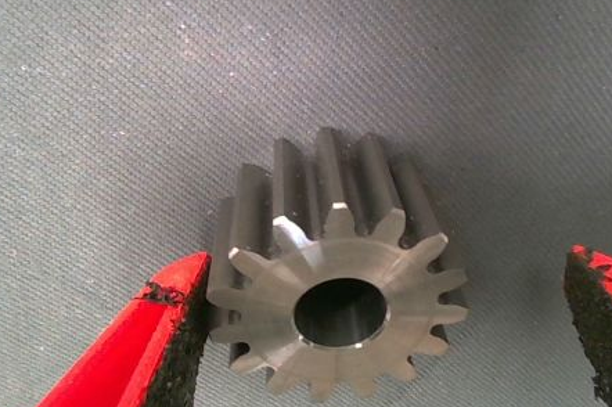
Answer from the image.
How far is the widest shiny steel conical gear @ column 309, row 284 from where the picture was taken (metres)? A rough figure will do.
0.08 m.
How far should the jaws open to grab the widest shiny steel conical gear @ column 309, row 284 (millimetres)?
38 mm.
